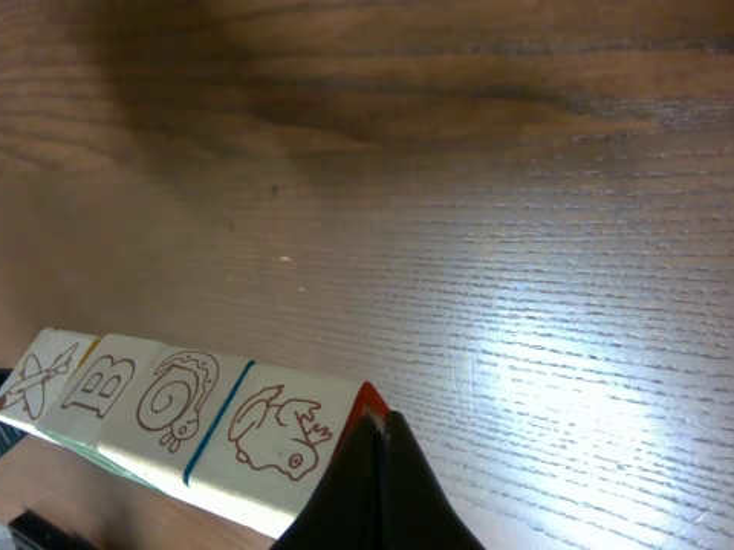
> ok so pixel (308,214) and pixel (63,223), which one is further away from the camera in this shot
pixel (63,223)
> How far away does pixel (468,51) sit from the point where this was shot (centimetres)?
17.7 cm
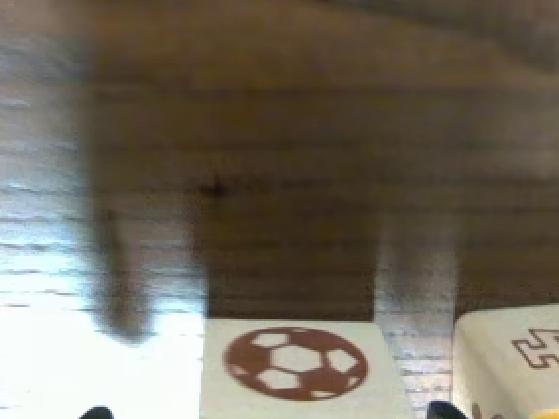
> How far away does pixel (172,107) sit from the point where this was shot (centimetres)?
10.0 cm
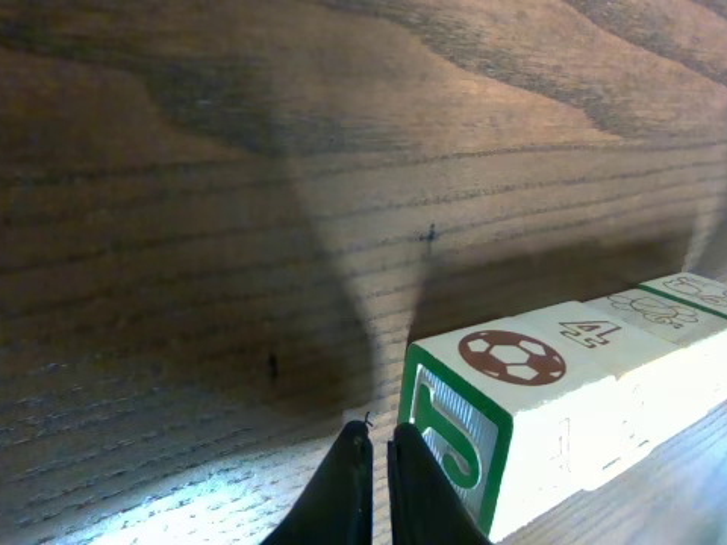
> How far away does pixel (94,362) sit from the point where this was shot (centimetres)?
7.1 cm
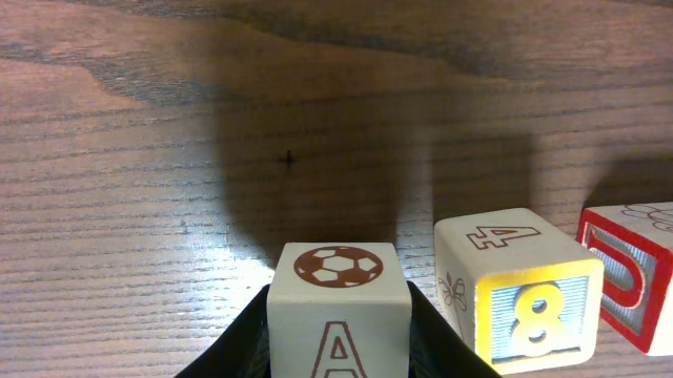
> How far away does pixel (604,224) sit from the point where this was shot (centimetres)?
9.5 cm
